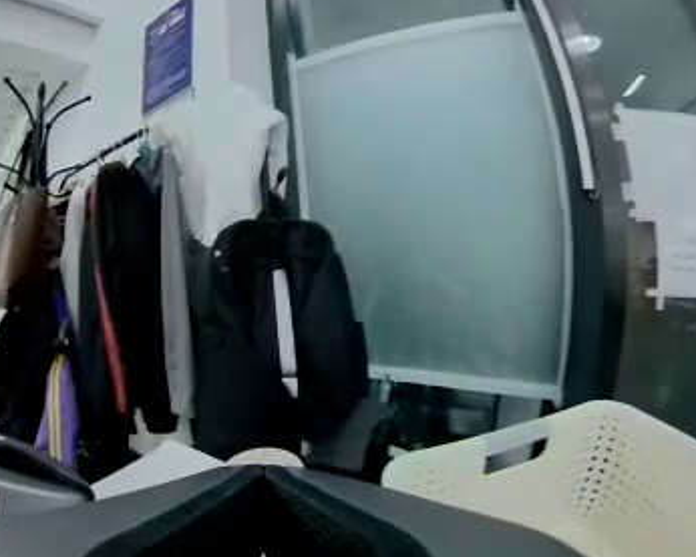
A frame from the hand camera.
Operator: The spot at pixel column 25, row 85 is how far from the camera? Give it in mm. Return JSON.
Robot: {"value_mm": 1025}
Operator: how far is the blue rectangular wall sign @ column 169, row 53 from the spot at pixel column 485, row 336 in real life
Give it in mm. Return JSON.
Robot: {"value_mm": 1460}
Operator: Work out how far the blue rectangular wall sign @ column 169, row 53 is from the camera's viewpoint. Give it in mm. Return JSON.
Robot: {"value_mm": 855}
Operator: Please report how much more distance separates the camera from the spot at pixel column 469, row 248 than from the spot at pixel column 208, row 242. Give it in mm. Return JSON.
Robot: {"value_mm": 332}
